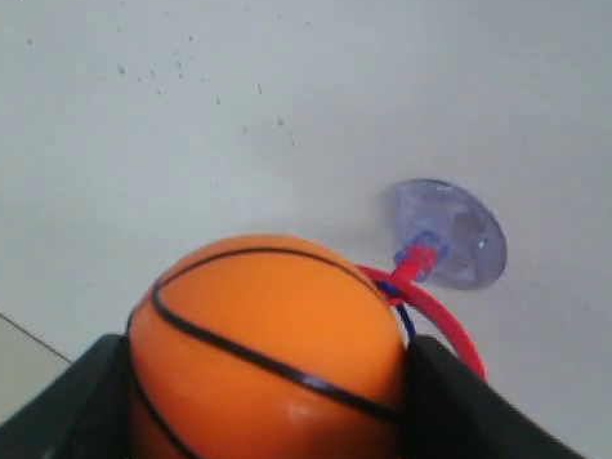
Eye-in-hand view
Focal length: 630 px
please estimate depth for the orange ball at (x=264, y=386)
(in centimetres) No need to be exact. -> around 10 cm
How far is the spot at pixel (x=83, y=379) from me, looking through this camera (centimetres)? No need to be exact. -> around 10 cm
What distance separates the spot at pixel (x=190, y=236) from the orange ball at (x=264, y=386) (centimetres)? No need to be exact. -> around 20 cm
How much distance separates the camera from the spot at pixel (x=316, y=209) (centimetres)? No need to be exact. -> around 23 cm
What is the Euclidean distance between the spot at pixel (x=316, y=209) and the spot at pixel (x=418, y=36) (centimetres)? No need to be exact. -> around 8 cm
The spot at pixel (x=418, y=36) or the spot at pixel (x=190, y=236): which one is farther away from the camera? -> the spot at pixel (x=190, y=236)
